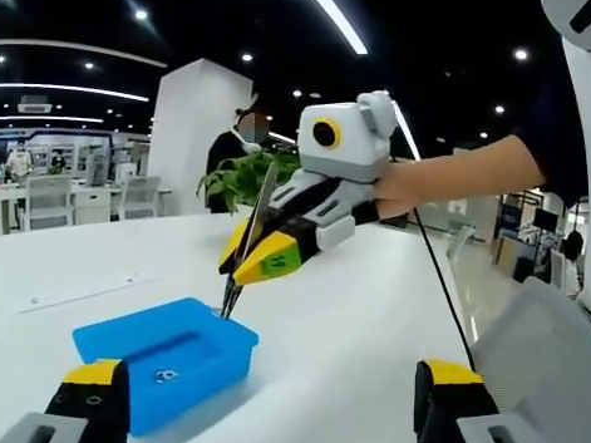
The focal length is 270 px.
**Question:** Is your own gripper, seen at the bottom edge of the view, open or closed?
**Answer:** My gripper is open, with its two fingers far apart.

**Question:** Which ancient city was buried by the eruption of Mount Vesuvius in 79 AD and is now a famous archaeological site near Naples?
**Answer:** Pompeii was buried by the eruption of Mount Vesuvius in 79 AD.

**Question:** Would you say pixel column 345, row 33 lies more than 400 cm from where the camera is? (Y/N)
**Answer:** N.

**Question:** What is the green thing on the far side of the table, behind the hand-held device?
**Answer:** It is a leafy green plant.

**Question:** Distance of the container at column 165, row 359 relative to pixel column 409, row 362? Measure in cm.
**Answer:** 32.0

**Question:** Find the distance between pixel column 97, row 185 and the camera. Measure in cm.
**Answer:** 253.4

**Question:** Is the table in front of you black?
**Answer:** No, it's white.

